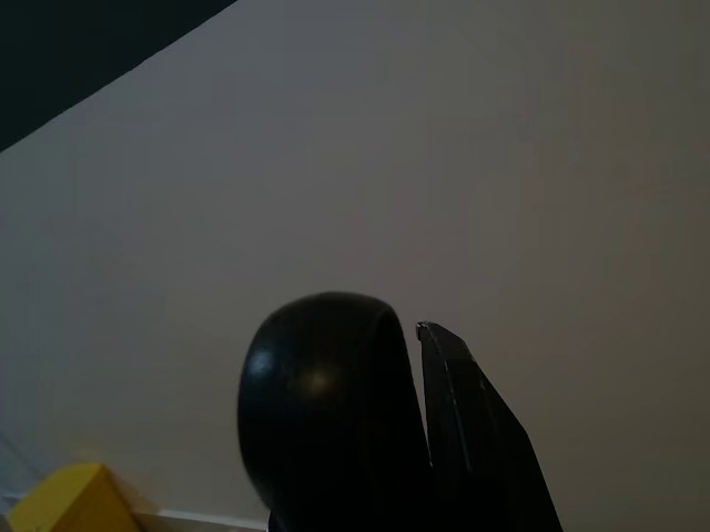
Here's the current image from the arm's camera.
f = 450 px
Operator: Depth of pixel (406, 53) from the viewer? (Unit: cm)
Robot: ~36.6 centimeters
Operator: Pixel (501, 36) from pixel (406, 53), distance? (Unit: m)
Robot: ~0.075 meters
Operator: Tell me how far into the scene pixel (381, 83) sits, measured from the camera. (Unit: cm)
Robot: ~38.4 centimeters
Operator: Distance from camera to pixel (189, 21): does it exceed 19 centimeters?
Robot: yes
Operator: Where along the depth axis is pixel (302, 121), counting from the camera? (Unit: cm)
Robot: ~42.8 centimeters
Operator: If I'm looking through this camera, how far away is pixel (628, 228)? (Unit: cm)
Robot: ~36.3 centimeters
